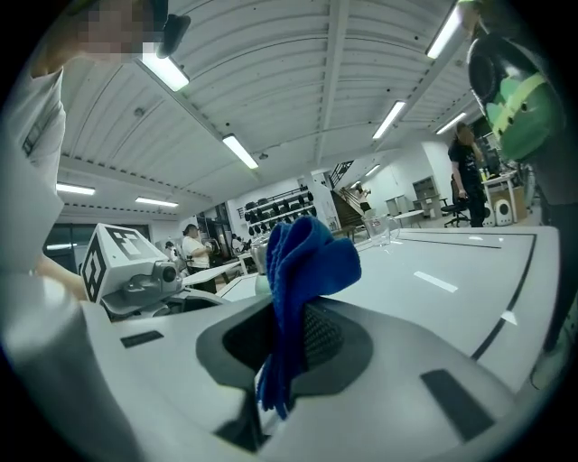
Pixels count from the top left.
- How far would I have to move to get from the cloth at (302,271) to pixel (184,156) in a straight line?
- 305 cm
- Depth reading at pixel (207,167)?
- 260 cm
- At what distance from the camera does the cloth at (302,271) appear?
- 8 cm
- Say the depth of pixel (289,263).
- 8 cm
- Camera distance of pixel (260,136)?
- 230 cm
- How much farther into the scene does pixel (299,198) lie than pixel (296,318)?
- 339 cm
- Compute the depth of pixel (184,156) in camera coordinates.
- 199 cm
